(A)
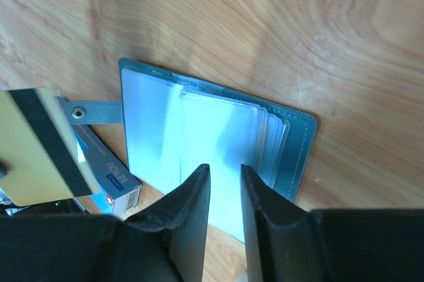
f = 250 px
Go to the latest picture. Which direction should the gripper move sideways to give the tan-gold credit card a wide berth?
right
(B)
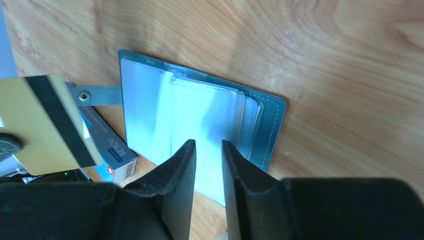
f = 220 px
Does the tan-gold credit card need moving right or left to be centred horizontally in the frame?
right
